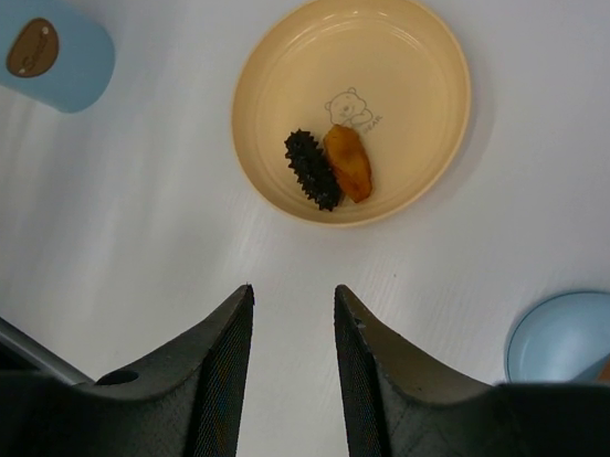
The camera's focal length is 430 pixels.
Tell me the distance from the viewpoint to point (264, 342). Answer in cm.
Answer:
37.7 cm
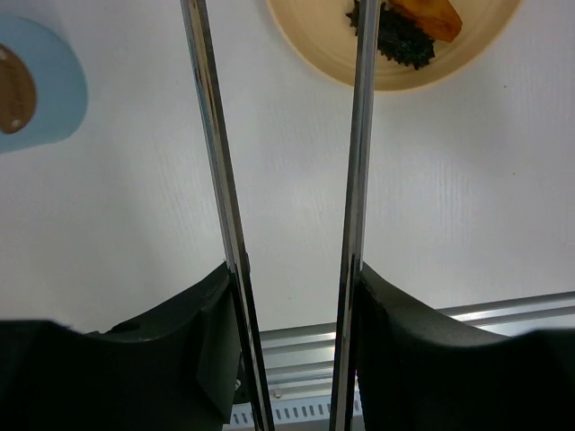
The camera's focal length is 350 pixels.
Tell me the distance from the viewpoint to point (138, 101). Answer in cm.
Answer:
31.0 cm
